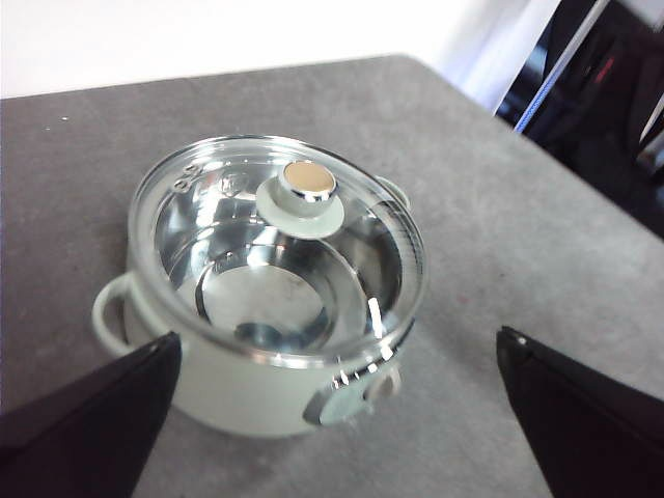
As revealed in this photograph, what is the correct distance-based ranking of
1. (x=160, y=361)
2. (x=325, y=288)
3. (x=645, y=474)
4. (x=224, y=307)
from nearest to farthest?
(x=645, y=474) → (x=160, y=361) → (x=224, y=307) → (x=325, y=288)

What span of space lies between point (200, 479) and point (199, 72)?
61.3 cm

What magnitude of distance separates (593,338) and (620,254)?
222mm

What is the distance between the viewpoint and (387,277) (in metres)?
0.44

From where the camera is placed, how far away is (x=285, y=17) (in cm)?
79.0

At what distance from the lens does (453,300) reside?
0.58 metres

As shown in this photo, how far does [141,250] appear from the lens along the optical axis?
1.080 ft

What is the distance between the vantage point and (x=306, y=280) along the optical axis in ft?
1.62

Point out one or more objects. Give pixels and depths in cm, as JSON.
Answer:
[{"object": "lid", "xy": [209, 218], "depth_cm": 42.7}, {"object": "pot", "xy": [229, 389], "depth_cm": 32.9}]

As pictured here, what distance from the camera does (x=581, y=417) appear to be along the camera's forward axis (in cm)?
9.5

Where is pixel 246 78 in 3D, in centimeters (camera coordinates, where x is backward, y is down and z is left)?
(-78.9, -28.7, 15.6)

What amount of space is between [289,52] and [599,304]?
2.142ft

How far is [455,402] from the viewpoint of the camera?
19.08 inches

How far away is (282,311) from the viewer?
470 mm

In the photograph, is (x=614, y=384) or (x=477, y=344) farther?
(x=477, y=344)

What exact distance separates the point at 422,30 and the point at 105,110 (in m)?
0.74

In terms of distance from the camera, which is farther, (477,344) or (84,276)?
(477,344)

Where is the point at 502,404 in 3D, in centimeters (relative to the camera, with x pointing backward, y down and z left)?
(-49.9, 16.3, -17.2)
